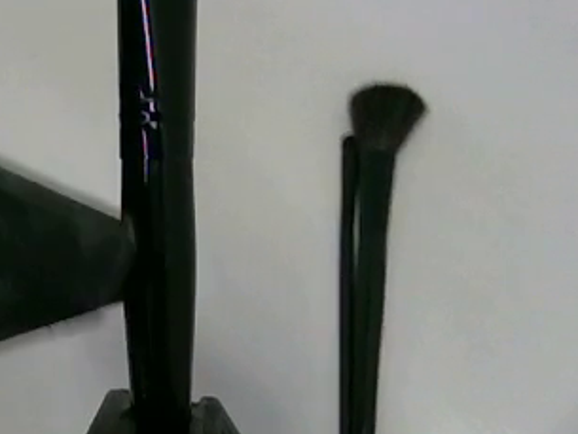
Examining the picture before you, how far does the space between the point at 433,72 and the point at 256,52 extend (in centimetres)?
9.6

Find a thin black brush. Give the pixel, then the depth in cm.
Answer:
(158, 126), 11.1 cm

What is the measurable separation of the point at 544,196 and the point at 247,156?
14.8cm

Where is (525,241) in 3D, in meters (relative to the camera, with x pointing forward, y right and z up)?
(0.371, 0.110, -0.013)

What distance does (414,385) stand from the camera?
35.0 centimetres

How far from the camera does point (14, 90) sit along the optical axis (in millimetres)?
447

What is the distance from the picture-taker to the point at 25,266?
9.2cm

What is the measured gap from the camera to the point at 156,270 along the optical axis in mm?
113

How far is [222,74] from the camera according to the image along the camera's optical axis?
16.94 inches

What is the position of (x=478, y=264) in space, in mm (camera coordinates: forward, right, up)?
(369, 88, -23)

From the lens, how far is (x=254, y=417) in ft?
1.157

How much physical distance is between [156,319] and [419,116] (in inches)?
12.13

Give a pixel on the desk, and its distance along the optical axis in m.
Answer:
(546, 12), 0.416 m

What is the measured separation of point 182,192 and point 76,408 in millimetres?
286

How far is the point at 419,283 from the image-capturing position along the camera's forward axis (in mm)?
369

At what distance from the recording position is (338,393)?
0.352 meters

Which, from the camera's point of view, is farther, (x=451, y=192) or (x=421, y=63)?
(x=421, y=63)

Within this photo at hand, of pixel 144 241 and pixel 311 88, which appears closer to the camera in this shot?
pixel 144 241

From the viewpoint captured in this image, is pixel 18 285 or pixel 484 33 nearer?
pixel 18 285
